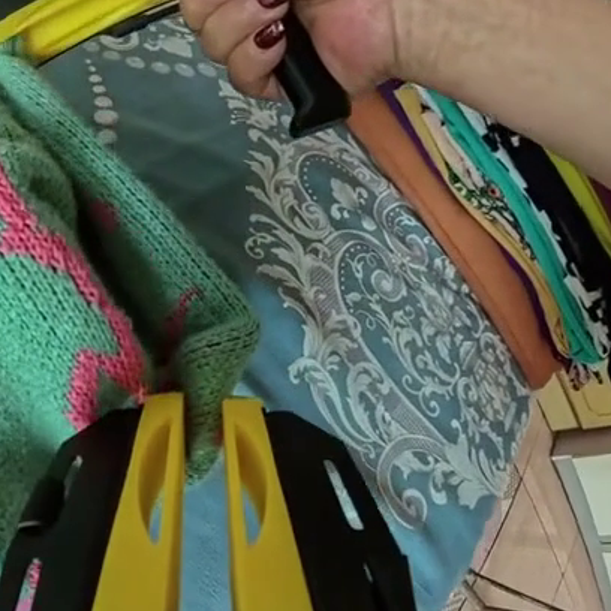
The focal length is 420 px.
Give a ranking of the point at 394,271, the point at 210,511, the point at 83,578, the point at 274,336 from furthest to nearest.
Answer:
the point at 394,271, the point at 274,336, the point at 210,511, the point at 83,578

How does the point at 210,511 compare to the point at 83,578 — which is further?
the point at 210,511

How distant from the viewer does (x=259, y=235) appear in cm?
35.2

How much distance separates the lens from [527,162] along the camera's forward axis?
392 millimetres

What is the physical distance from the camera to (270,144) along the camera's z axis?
0.409 meters

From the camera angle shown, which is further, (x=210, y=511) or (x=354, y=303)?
(x=354, y=303)

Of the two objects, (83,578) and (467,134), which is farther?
(467,134)

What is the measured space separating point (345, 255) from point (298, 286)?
0.071 meters

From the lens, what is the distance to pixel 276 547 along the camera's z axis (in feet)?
0.232

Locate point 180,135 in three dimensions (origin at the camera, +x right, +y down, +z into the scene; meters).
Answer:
(-0.102, -0.154, 0.354)

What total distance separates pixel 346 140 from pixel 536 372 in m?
0.353

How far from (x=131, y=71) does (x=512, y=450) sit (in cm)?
55.9

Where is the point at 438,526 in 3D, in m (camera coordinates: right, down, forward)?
(0.128, 0.188, 0.339)

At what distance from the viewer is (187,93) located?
1.261 ft

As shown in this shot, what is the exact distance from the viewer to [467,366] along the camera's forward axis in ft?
1.473

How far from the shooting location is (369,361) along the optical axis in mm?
364

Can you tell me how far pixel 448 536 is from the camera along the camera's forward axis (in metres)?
0.342

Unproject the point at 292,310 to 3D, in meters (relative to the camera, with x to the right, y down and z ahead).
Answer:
(-0.010, 0.004, 0.333)

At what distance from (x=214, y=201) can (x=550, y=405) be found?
6.288 ft

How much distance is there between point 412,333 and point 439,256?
0.125 m

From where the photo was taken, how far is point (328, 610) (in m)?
0.060

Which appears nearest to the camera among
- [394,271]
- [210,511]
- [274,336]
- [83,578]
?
[83,578]
